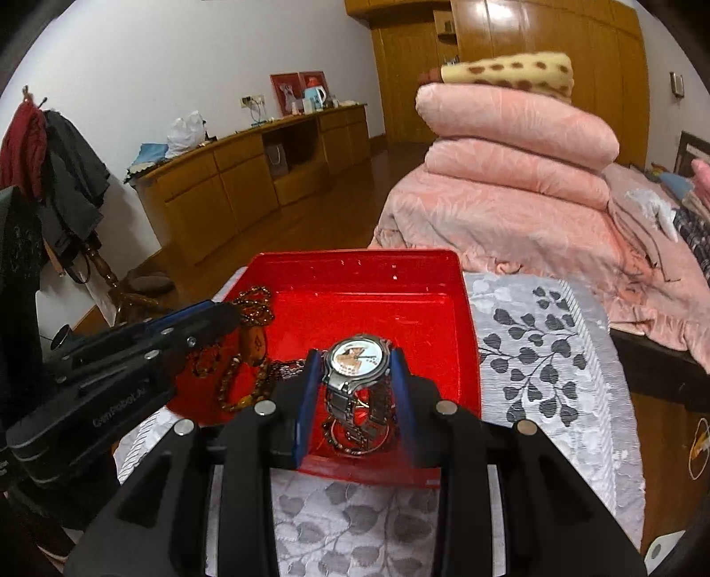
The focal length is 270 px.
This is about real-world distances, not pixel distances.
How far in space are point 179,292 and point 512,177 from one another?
1618 millimetres

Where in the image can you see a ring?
(355, 439)

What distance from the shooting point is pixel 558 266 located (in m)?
0.535

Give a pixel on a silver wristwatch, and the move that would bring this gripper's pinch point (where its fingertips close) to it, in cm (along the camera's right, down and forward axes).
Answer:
(357, 354), offset (0.0, -0.8, -0.8)

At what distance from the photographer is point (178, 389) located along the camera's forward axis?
0.195 metres

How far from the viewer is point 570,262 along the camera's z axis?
510mm

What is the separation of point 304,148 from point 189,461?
2362 mm

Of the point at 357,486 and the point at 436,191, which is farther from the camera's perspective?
the point at 436,191

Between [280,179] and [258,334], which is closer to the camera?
[258,334]

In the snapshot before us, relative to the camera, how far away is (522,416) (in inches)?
7.59

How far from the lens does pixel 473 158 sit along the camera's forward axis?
68.7cm

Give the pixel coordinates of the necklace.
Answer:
(254,306)

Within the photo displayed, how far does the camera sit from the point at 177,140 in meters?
1.119

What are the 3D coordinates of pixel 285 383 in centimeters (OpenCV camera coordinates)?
(-2.6, 3.4, 9.4)

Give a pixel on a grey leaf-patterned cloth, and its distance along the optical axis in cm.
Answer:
(546, 354), 23.3 cm

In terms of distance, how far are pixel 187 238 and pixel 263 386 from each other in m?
1.401

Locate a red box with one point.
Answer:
[462, 310]

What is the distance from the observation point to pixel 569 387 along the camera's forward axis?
0.649 feet

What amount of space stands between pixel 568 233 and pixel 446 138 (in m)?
0.487

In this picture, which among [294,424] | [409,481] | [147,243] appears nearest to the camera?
[294,424]

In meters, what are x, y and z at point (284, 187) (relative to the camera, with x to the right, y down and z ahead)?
(-0.502, -0.723, 1.770)

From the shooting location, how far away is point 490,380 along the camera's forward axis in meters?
0.229
